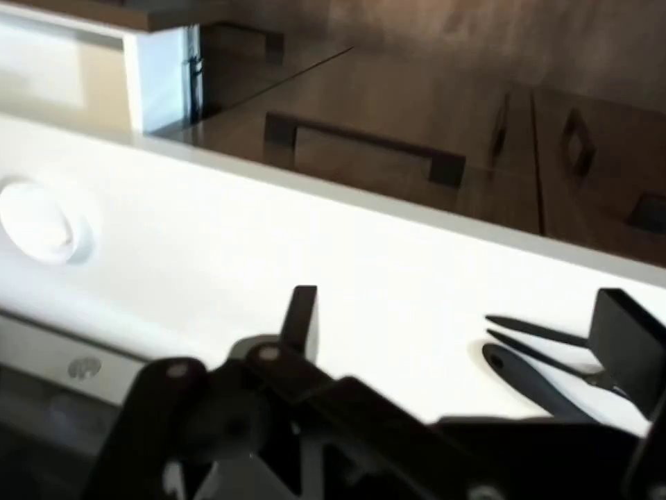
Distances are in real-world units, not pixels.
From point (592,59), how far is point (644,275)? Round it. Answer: 83 cm.
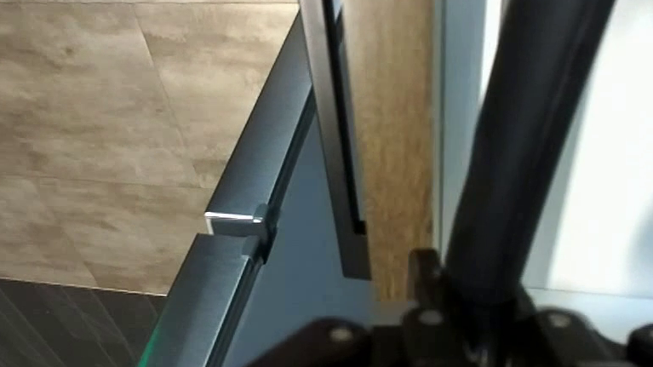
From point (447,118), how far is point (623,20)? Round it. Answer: 11 cm.
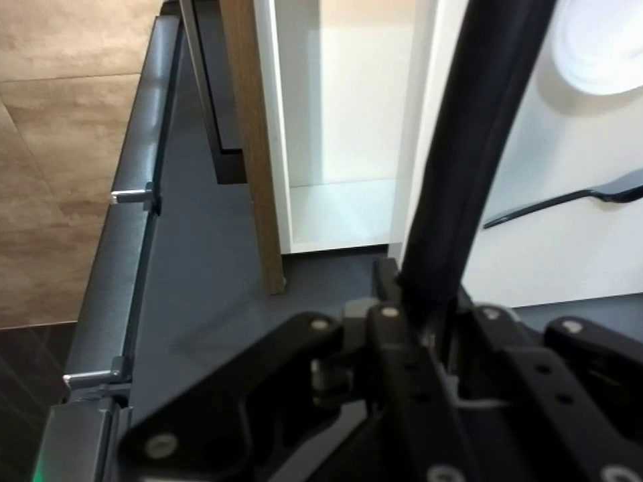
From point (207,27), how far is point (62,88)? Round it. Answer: 97 cm.
